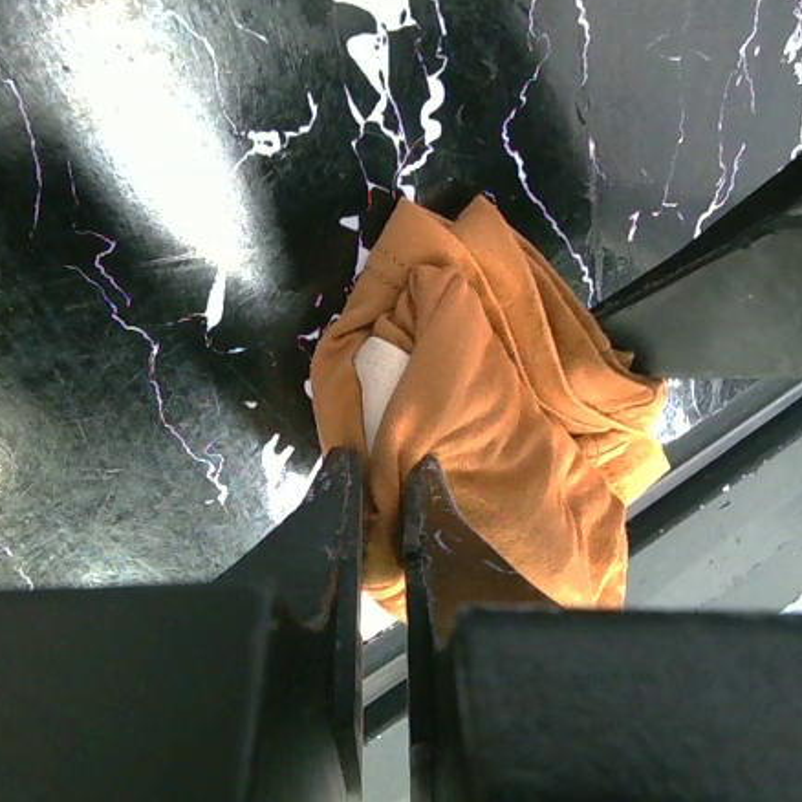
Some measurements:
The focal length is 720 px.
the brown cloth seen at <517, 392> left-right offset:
Right: 2.8 centimeters.
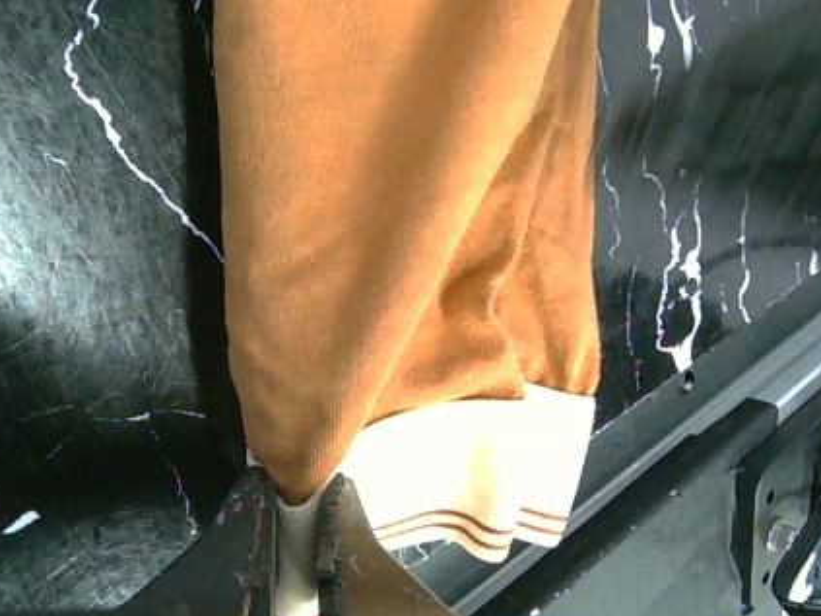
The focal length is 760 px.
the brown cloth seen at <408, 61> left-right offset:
Right: 1.7 centimeters.
